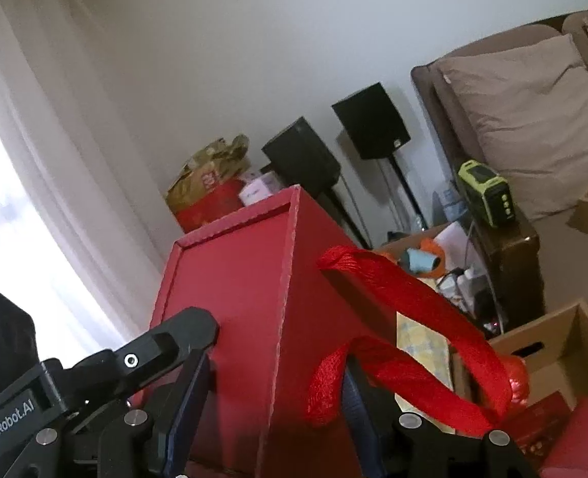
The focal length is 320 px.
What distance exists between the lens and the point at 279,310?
11.4cm

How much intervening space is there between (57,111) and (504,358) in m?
1.239

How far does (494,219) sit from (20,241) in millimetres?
1056

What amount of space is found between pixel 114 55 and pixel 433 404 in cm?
154.7

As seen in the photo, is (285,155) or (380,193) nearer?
(285,155)

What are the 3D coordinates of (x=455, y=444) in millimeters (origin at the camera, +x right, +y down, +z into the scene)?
(45, 53, 63)

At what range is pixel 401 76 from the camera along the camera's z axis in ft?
3.334

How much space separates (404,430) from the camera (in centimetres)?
6.6

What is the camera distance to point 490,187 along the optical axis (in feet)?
1.560

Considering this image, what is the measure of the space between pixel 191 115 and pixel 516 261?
4.094 feet

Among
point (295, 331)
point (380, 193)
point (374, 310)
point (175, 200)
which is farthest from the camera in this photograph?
point (380, 193)

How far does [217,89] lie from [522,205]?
1151 mm

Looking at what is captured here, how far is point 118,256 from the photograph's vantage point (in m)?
0.762

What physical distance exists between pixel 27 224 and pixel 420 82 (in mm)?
1311

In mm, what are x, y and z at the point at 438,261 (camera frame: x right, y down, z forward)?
(385, 51, 773)

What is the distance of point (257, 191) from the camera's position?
3.145 ft

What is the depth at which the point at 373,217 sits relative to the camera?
1267mm

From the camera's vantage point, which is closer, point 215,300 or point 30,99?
point 215,300

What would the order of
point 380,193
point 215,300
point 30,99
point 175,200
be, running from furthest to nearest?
point 380,193
point 175,200
point 30,99
point 215,300

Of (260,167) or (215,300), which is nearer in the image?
(215,300)

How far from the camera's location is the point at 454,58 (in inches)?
30.05

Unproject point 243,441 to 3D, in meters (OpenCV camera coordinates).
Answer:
(-0.017, 0.069, 0.091)

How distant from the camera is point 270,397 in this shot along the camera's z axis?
9.4 centimetres
